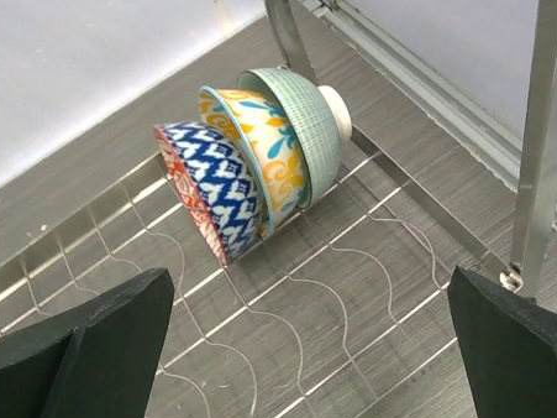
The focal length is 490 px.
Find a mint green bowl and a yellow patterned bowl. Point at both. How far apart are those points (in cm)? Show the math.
Mint green bowl: pixel (306, 110), depth ≈ 32.5 cm
Yellow patterned bowl: pixel (252, 120), depth ≈ 31.7 cm
Offset in the image plane ≈ 3.6 cm
Depth offset = 32.5 − 31.7 = 0.8 cm
Straight-line distance = √(offset in the image plane² + depth offset²) = √(3.6² + 0.8²) = 3.7 cm
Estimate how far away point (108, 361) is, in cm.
10.6
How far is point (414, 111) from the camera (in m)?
0.465
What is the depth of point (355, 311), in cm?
38.2
